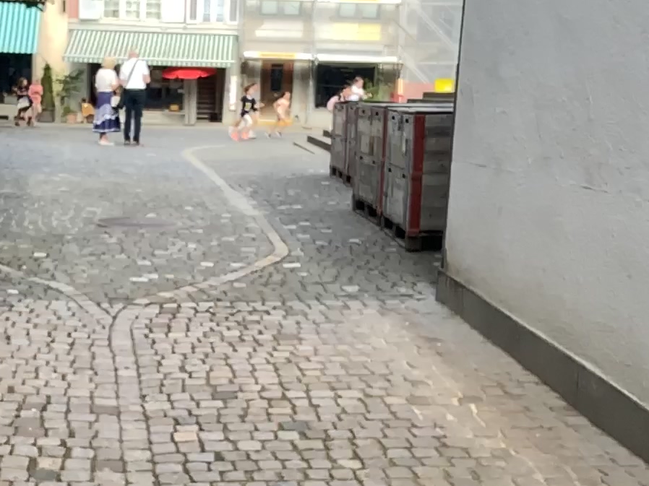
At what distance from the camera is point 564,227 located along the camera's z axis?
477cm

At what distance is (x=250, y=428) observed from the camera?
4189 millimetres

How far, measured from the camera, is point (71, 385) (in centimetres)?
456

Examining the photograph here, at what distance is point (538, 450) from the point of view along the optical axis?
4130mm

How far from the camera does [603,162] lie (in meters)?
4.45

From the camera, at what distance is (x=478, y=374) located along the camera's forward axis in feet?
16.7
